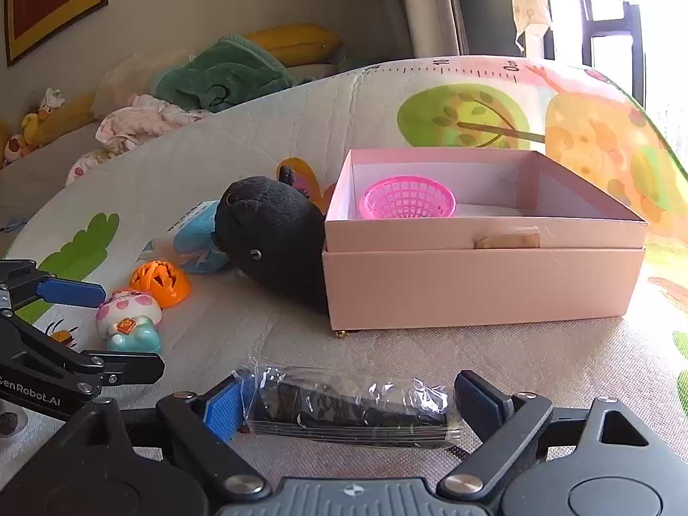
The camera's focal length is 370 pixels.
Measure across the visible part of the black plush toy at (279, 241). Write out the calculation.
Actual size ≈ 6.8 cm
Edge pixels: (261, 284), (301, 193)
Apparent size = √((301 − 261)² + (284 − 193)²) = 99 px
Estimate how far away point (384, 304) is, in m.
0.21
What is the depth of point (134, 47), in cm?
100.1
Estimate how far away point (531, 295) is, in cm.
20.0
